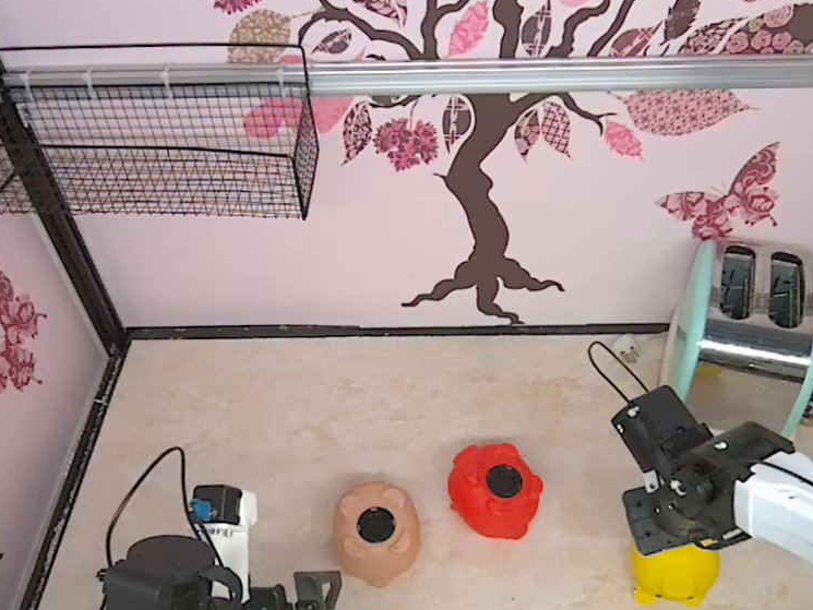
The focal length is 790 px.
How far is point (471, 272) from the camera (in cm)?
121.5
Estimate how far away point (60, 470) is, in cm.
112.2
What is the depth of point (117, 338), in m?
1.23
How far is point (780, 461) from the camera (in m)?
0.61
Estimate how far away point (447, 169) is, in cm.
108.2
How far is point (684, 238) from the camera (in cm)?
117.2
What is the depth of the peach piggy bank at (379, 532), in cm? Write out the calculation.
Actual size ≈ 12.9 cm
Endpoints: (379, 479), (379, 586)
Size in the image = 586 − 479 = 107 px
Depth = focal length × actual size / size in the image = 790 × 12.9 / 107 = 95.2 cm
